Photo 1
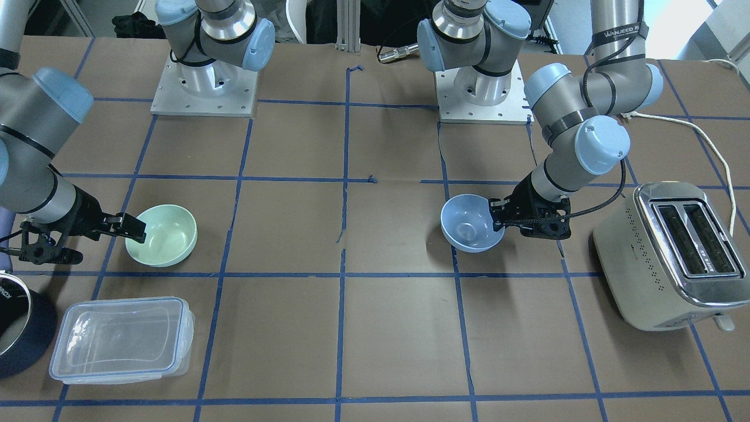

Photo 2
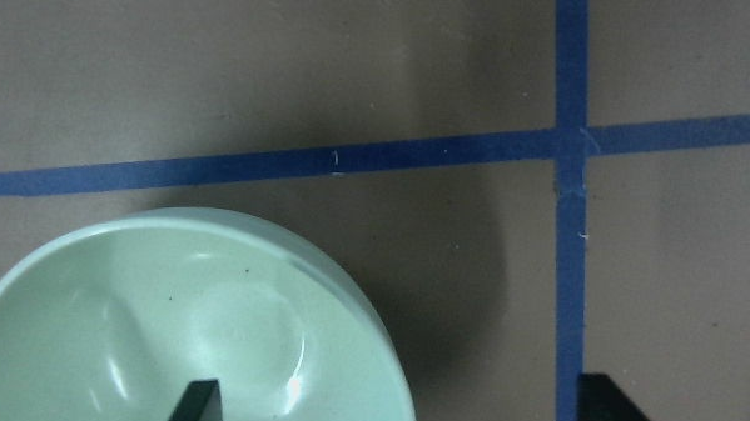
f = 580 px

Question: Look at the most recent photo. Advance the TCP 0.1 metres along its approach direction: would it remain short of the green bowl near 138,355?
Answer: no

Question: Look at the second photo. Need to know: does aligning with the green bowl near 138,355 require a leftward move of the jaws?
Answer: yes

